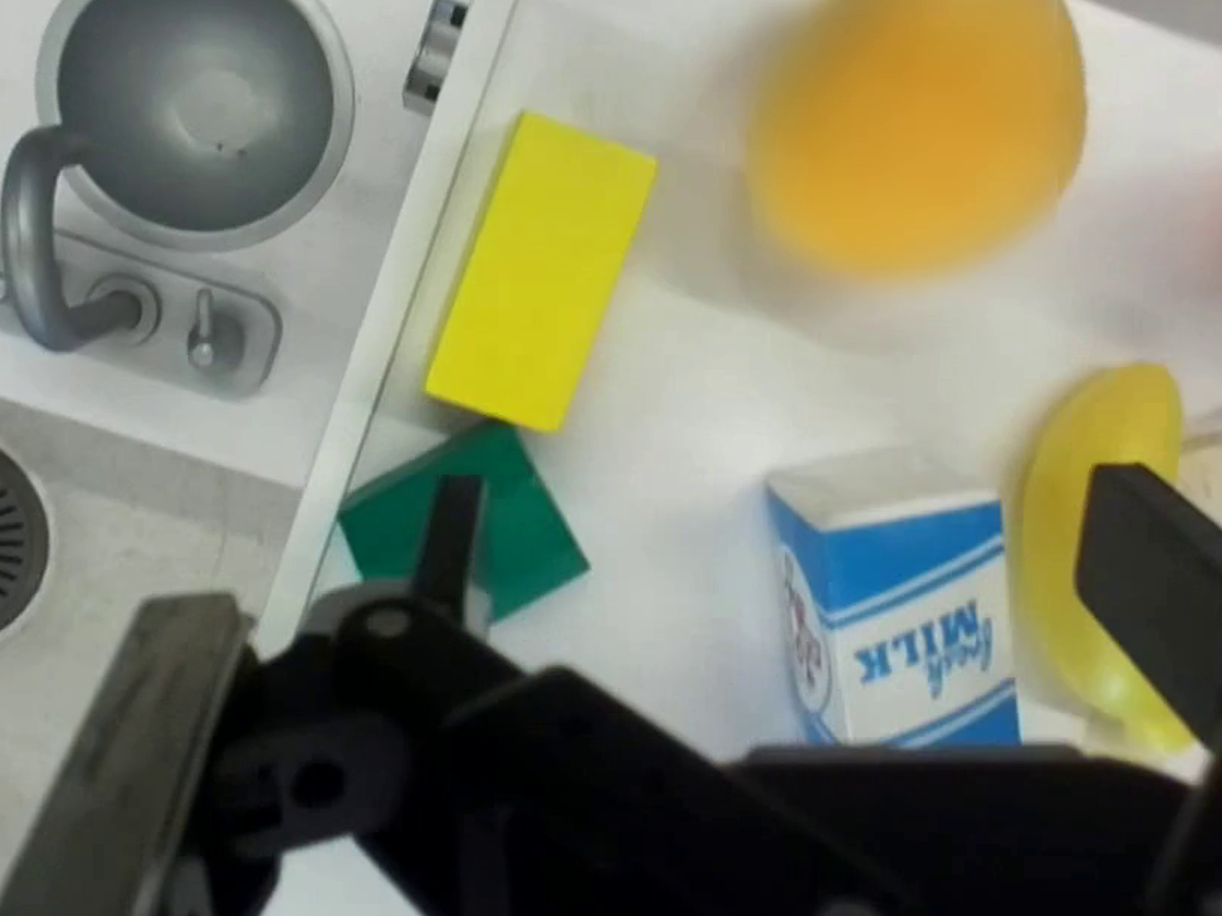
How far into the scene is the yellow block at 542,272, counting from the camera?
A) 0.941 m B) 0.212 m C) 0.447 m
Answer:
B
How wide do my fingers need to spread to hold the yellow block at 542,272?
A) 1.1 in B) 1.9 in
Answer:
A
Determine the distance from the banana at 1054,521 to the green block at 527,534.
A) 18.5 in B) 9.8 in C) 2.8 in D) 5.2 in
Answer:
D
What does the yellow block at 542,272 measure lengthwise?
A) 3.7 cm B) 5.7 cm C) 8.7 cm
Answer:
B
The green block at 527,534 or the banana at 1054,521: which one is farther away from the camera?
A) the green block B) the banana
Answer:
B
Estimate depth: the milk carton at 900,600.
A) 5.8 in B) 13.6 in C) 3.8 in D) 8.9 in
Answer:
D
